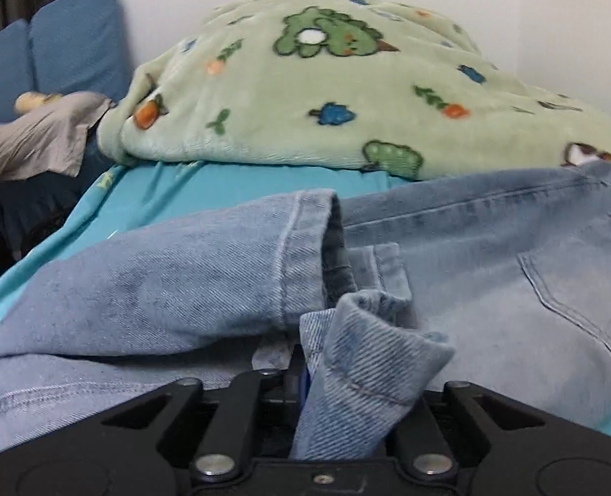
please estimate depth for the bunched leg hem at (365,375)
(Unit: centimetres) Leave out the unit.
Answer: 7.7
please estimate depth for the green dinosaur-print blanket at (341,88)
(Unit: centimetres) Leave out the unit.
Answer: 47.3
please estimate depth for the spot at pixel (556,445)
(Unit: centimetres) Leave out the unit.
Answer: 5.3
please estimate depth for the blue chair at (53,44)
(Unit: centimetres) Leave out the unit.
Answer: 83.2
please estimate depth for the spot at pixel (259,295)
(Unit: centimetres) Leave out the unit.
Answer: 14.7
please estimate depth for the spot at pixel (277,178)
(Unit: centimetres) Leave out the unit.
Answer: 44.4
